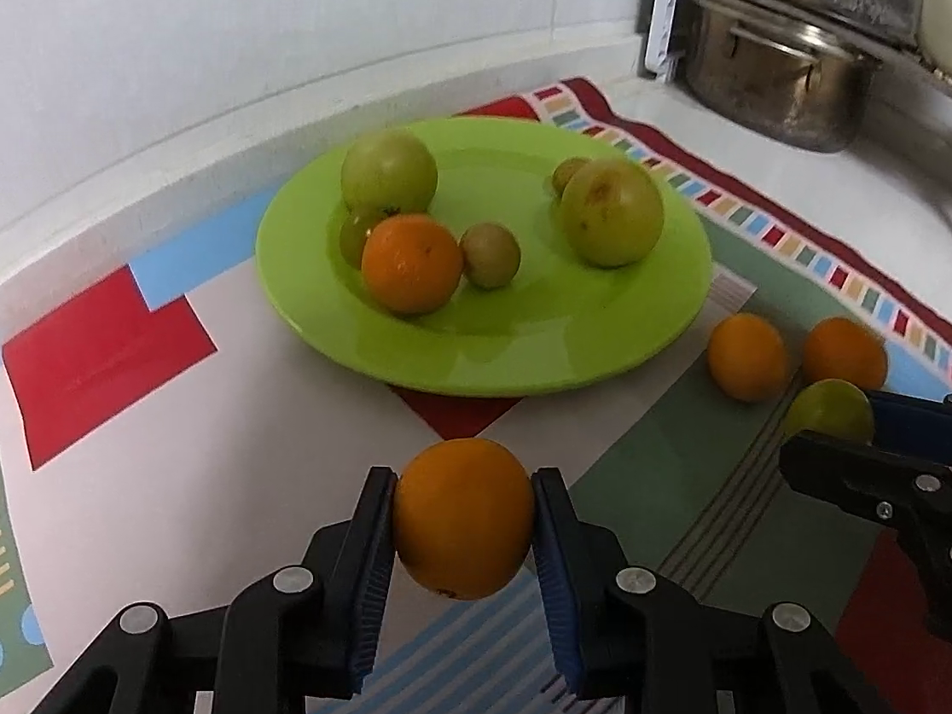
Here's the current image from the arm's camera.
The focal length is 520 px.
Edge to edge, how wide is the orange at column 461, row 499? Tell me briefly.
29 mm or so.
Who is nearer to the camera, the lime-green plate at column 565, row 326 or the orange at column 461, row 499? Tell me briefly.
Closer: the orange
